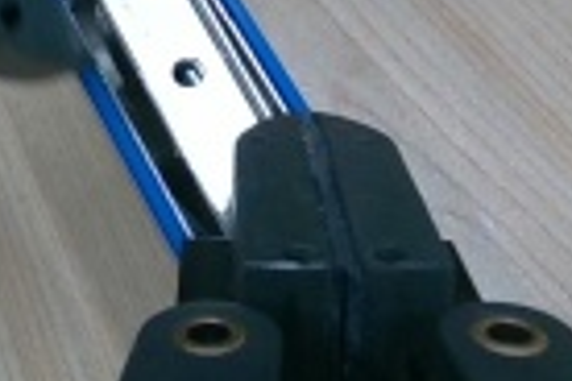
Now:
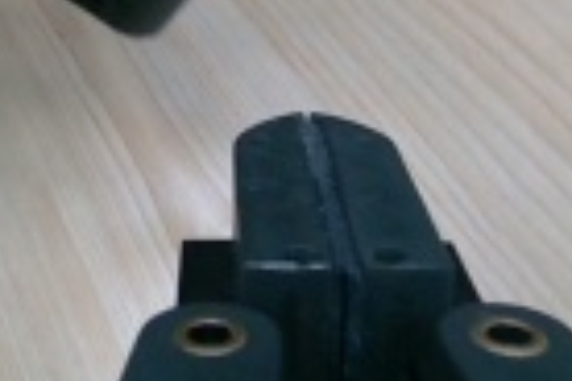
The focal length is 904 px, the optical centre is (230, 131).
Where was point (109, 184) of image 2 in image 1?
hidden
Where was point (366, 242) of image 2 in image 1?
on the gripper
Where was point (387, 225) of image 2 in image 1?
on the gripper
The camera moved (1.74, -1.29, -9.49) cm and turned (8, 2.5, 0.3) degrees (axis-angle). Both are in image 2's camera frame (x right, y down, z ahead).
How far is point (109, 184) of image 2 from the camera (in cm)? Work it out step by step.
Same point in image 1: hidden, so can't triangulate
Estimated depth ≈ 29.3 cm
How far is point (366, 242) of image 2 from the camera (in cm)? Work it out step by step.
Same point in image 1: it moves with the camera, so can't triangulate
Estimated depth ≈ 8.0 cm
